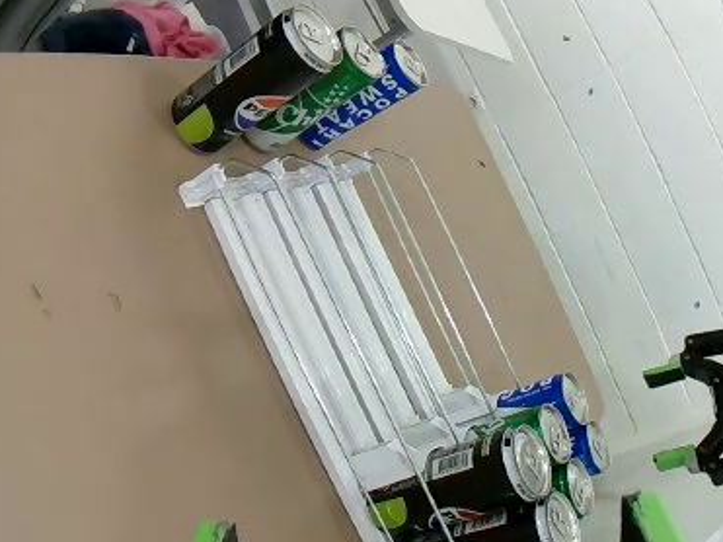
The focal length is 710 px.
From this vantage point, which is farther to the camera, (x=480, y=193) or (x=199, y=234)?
(x=480, y=193)

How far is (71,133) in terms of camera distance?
45.3cm

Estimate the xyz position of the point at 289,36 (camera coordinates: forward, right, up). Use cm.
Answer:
(47.0, -5.2, 16.2)

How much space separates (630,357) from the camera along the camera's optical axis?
203.4 centimetres

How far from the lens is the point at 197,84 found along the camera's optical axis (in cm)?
52.4

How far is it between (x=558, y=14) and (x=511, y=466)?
1809 millimetres

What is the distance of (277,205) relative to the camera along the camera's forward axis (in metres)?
0.596

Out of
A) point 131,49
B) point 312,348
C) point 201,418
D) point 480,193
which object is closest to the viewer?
point 201,418

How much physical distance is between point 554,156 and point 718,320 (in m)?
0.694

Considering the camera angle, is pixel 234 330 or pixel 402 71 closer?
pixel 234 330

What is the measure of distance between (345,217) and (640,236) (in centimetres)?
152.4

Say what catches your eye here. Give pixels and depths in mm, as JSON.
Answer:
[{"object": "white brick wall", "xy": [708, 61], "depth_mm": 1769}]

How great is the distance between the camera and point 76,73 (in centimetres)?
47.3

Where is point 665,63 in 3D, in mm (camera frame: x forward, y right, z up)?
(1831, 853, 607)

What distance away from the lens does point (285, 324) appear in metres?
0.545

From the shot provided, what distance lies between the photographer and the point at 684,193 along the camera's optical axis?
187.1 centimetres

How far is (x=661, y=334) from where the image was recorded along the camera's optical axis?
197.1cm
